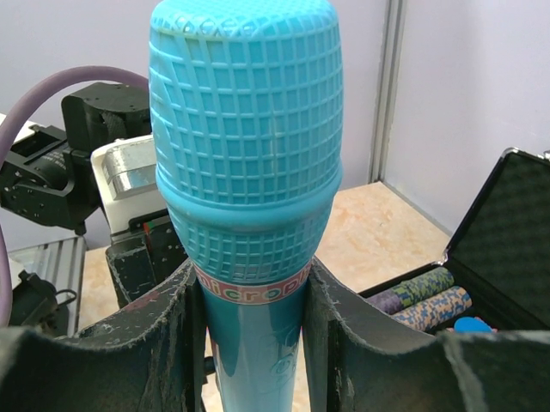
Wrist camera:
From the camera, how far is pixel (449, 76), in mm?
708
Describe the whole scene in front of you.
A light blue toy microphone is held upright between two dark gripper fingers in the foreground. Behind it are a light wood-look surface, pale walls, a mostly black mechanical device with a purple cable on the left, and an open black case holding rows of patterned round pieces on the right.
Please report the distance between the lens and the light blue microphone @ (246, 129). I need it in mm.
68
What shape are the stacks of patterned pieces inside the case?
Long cylinders lying on their sides.
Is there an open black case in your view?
Yes, an open black case is on the right.
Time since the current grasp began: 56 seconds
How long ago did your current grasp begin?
Your current grasp began 56 seconds ago.
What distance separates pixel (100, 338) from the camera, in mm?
67
